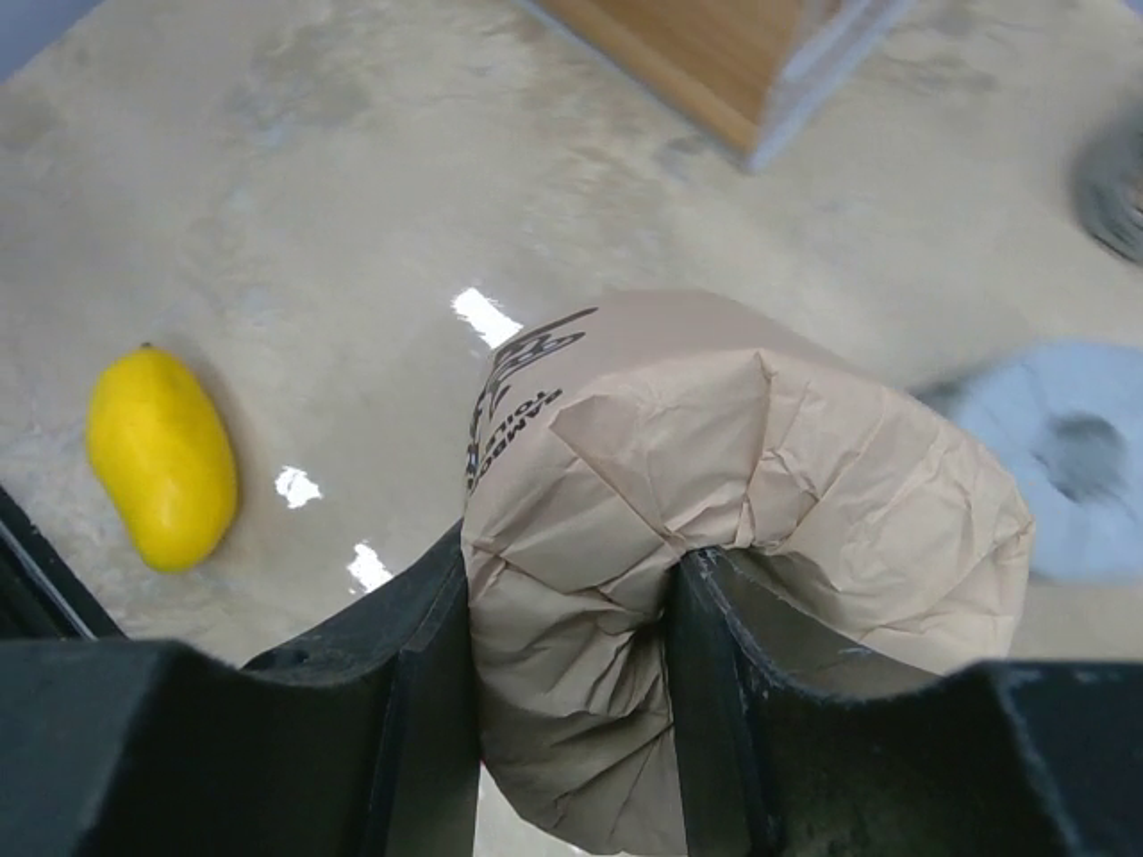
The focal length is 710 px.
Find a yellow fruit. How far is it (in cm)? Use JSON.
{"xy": [161, 456], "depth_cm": 35.3}
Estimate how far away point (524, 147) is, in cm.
42.9
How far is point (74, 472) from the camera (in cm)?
40.3
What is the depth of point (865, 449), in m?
0.117
